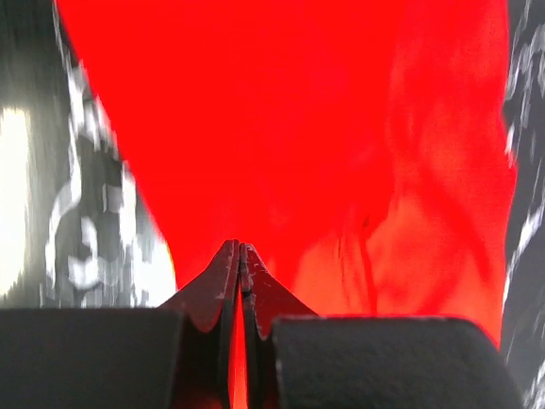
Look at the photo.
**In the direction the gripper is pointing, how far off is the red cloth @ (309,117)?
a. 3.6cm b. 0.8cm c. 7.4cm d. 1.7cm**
c

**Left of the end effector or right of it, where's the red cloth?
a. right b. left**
a

